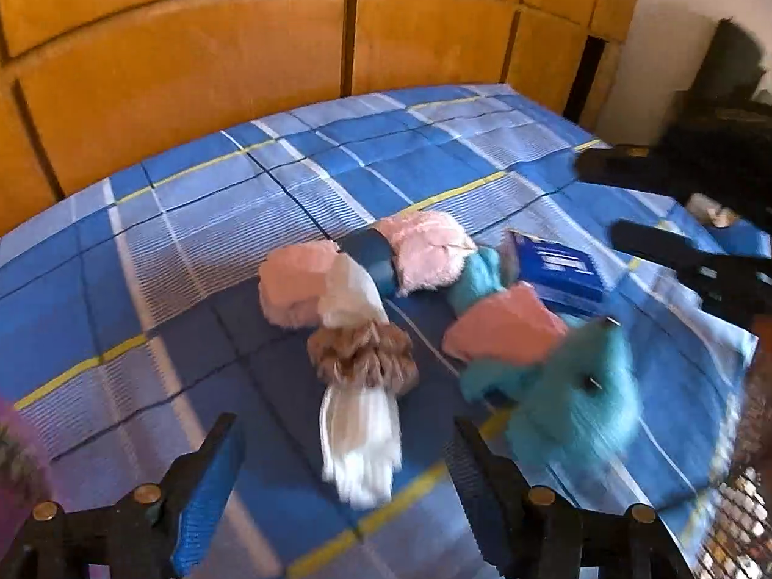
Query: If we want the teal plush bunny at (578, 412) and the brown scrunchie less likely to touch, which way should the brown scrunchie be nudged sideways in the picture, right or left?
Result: left
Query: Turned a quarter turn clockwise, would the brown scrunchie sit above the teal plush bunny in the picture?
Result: yes
